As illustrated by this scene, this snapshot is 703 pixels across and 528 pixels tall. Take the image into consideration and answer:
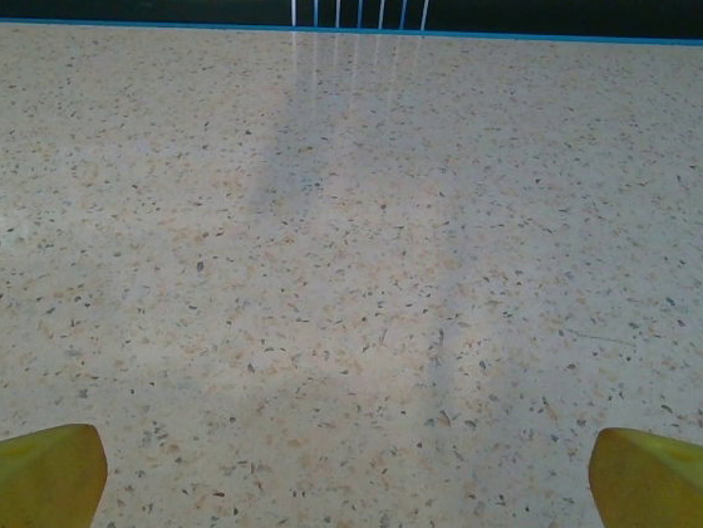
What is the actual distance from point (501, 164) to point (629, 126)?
108mm

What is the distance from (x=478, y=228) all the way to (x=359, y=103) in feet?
0.413

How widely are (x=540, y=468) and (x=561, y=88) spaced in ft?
0.922

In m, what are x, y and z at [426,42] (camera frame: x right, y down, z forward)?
(0.058, -0.174, 0.388)

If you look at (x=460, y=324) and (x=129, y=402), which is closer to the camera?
(x=129, y=402)

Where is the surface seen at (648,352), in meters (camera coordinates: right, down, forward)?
(0.122, 0.037, 0.202)

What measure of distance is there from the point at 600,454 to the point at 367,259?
0.146 m

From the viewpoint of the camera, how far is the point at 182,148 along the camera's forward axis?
272 millimetres

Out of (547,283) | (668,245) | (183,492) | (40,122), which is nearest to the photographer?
(183,492)

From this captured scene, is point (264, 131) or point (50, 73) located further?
point (50, 73)

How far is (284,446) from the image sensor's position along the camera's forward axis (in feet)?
0.539

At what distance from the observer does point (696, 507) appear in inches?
2.66

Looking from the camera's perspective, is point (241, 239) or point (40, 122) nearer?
point (241, 239)

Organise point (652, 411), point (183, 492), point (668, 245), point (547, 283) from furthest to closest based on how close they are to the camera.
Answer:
point (668, 245) > point (547, 283) > point (652, 411) > point (183, 492)

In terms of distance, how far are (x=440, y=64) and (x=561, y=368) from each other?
9.97 inches

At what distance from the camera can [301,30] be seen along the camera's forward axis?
0.392 meters

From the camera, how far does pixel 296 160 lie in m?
0.272

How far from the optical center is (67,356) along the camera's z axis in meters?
0.181

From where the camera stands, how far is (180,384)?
17.7cm

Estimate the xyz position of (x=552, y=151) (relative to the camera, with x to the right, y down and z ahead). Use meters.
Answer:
(0.121, -0.067, 0.297)

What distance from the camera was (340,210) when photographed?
0.247 meters

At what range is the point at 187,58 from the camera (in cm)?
34.4

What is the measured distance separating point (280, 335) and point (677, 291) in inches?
7.17
